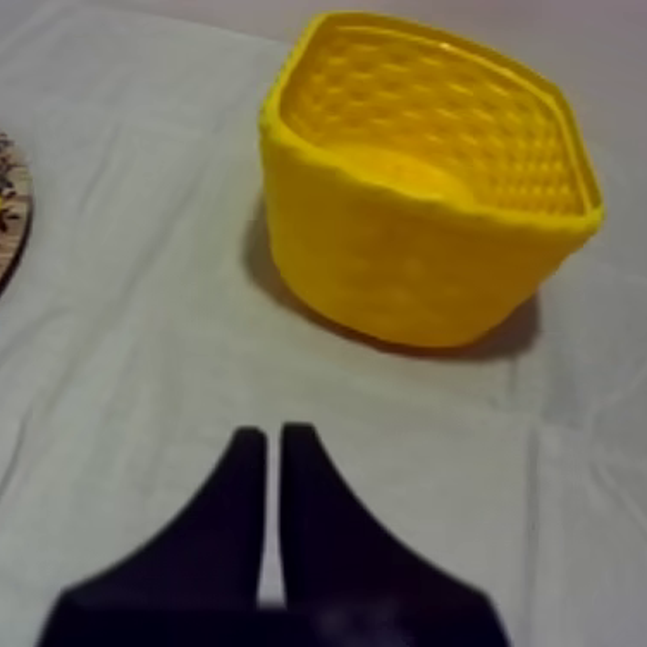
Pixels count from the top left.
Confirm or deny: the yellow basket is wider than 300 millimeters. Nope.
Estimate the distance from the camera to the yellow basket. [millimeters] About 281 millimeters.
